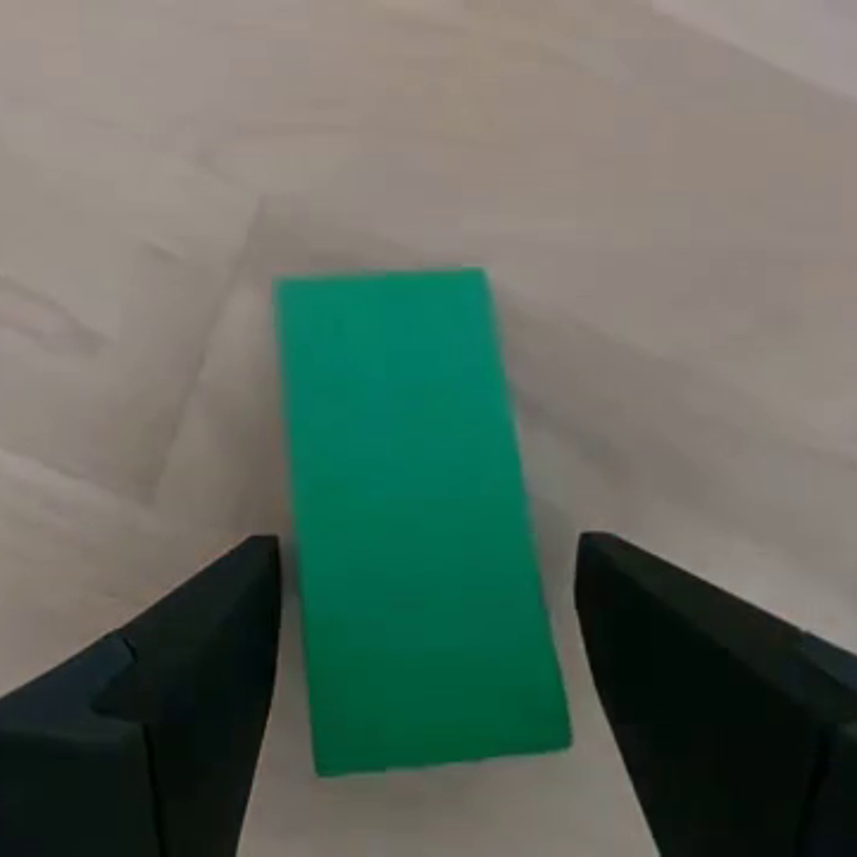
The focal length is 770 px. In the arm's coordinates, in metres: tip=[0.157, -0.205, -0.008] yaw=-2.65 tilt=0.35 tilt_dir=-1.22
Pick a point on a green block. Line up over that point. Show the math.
Green block: pixel (415, 510)
Going straight down, the gripper lands at: (422, 565)
Error right in the image: about -0.004 m
Error up in the image: about 0.010 m
Image right, in the arm's axes = (cos(yaw), sin(yaw)) = (cos(-2.65), sin(-2.65)) = (-0.882, -0.472)
Image up, in the arm's axes = (-sin(yaw), cos(yaw)) = (0.472, -0.882)
Move = error right * image right + error up * image up = -0.004 * (-0.882, -0.472) + 0.010 * (0.472, -0.882) = (0.008, -0.007) m
Target = tip + move = (0.157, -0.205) + (0.008, -0.007) = (0.165, -0.212) m
Distance to move = sqrt(0.008^2 + (-0.007)^2) = 0.011 m
Already lined up (within 0.02 m)? 0.011 < 0.02, so yes
